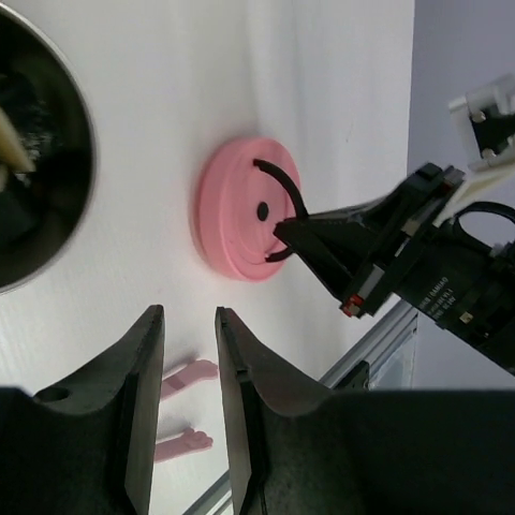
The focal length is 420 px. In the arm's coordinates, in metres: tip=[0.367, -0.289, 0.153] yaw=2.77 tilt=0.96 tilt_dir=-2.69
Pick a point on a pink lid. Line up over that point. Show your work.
Pink lid: at (243, 203)
Spot straight below the gripper: (28, 255)
Offset right in the picture ≈ 0.166 m
Offset up in the picture ≈ 0.024 m
Picture right, in the arm's axes = (cos(yaw), sin(yaw)) = (cos(2.77), sin(2.77)) = (-0.932, 0.363)
Picture up, in the arm's axes = (-sin(yaw), cos(yaw)) = (-0.363, -0.932)
Move = offset right * picture right + offset up * picture up = 0.166 * (-0.932, 0.363) + 0.024 * (-0.363, -0.932) = (-0.163, 0.038) m
Goal = tip + move = (0.367, -0.289) + (-0.163, 0.038) = (0.204, -0.251) m
Distance to move = sqrt((-0.163)^2 + 0.038^2) = 0.167 m
Lined up before moving (within 0.02 m)? 0.167 >= 0.02, so no
